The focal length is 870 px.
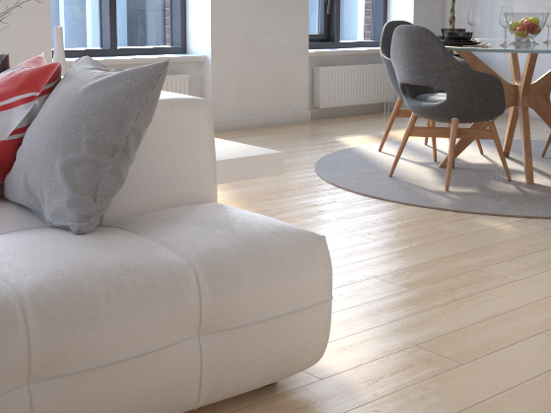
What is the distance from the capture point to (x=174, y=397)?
6.74ft

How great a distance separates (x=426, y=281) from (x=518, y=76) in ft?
8.36

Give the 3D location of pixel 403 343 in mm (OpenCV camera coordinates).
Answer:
(383, 407, 2629)

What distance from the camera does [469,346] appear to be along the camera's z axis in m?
2.60

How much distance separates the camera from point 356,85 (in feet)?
25.6

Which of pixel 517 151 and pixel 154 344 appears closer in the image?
pixel 154 344

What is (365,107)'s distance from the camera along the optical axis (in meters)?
8.05

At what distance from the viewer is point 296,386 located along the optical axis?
2.34 metres

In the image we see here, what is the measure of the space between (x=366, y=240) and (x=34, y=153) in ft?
5.93

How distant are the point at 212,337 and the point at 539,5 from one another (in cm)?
629

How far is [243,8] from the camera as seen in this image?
269 inches

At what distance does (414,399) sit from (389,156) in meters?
3.61

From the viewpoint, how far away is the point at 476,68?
5.20 m

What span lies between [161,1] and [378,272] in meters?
4.24

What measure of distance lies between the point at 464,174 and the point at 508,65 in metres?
3.09

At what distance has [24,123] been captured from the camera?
2457 millimetres

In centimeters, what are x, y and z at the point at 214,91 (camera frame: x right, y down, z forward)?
(-48, -90, 680)

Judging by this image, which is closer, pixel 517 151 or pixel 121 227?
pixel 121 227

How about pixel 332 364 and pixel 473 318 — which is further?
pixel 473 318

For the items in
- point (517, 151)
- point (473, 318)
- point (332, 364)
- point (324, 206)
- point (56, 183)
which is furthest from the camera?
point (517, 151)

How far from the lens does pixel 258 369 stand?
2.19 metres

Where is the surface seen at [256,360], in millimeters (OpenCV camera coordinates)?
(-45, 375, 2174)

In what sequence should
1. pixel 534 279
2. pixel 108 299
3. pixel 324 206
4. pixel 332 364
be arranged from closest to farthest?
1. pixel 108 299
2. pixel 332 364
3. pixel 534 279
4. pixel 324 206
